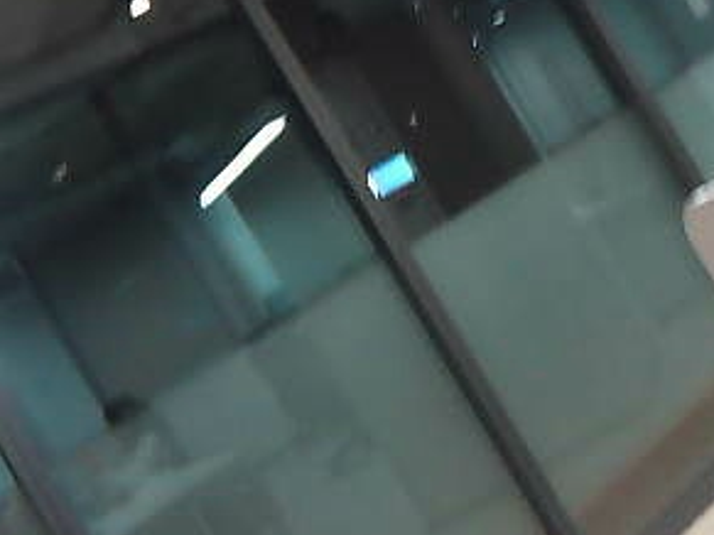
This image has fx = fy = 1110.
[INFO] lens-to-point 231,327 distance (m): 3.1
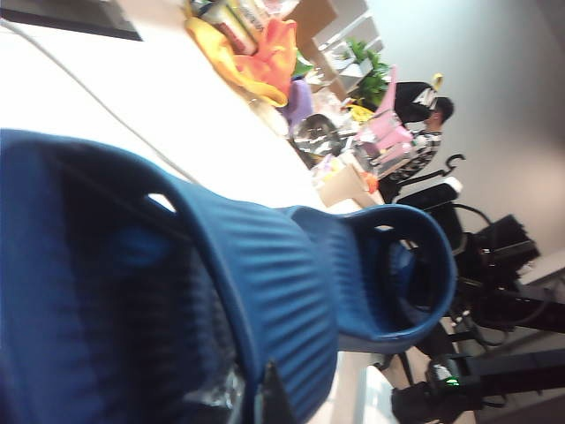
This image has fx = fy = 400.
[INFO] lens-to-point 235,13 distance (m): 0.8
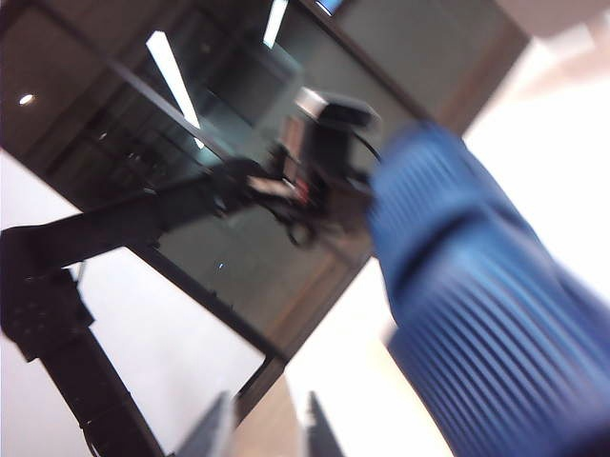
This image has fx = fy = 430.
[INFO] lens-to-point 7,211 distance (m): 1.0
